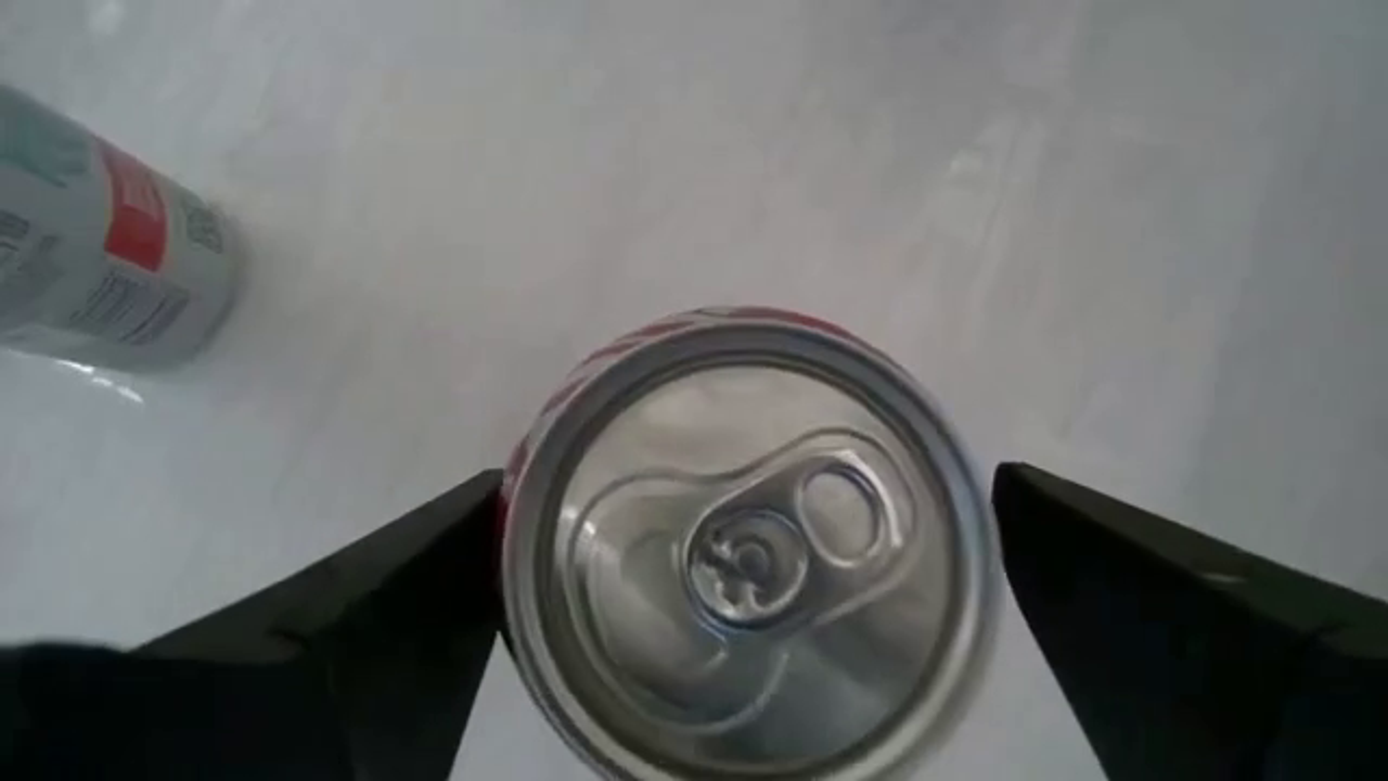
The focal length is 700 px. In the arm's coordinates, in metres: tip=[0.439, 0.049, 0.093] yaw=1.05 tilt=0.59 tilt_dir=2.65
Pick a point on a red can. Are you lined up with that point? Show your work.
Red can: pixel (738, 545)
Where the gripper would land: (758, 511)
Error right in the picture: about -0.005 m
Error up in the picture: about -0.006 m
Picture right, in the arm's axes = (cos(yaw), sin(yaw)) = (cos(1.05), sin(1.05)) = (0.498, 0.867)
Picture up, in the arm's axes = (-sin(yaw), cos(yaw)) = (-0.867, 0.498)
Move = error right * picture right + error up * picture up = -0.005 * (0.498, 0.867) + (-0.006) * (-0.867, 0.498) = (0.003, -0.007) m
New position = tip + move = (0.439, 0.049) + (0.003, -0.007) = (0.442, 0.042) m
Length of the move = sqrt(0.003^2 + (-0.007)^2) = 0.008 m
Lined up (within 0.02 m)? 0.008 < 0.02, so yes
